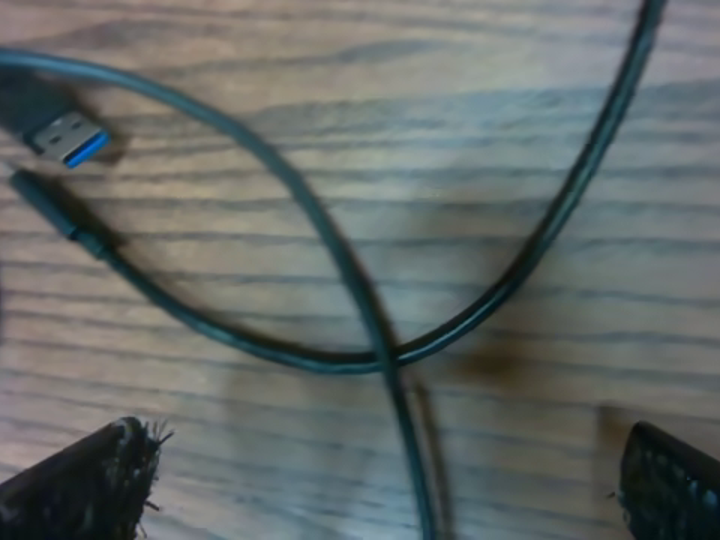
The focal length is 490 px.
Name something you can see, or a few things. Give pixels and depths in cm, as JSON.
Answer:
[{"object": "USB plug", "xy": [62, 138], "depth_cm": 13.6}]

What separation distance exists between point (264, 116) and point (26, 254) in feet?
0.263

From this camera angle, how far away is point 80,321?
140mm

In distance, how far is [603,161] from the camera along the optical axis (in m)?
0.107

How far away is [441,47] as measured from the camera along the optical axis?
11.5 cm

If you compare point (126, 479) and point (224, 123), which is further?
point (224, 123)

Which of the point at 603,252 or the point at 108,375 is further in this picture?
the point at 108,375

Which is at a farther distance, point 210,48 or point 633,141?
point 210,48

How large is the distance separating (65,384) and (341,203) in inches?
3.70

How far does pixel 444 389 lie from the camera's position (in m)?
0.117

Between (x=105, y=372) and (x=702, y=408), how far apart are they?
0.496ft

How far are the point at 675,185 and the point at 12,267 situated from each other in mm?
175

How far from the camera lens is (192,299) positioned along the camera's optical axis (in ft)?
0.432

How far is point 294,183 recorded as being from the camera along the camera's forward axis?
0.124 meters

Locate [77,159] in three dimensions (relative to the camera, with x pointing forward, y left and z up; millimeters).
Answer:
(133, 74, 29)

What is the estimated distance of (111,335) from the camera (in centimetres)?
13.8

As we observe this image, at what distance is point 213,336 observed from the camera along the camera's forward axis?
130mm

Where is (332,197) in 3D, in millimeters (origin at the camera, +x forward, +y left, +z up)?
(122, 7, 18)
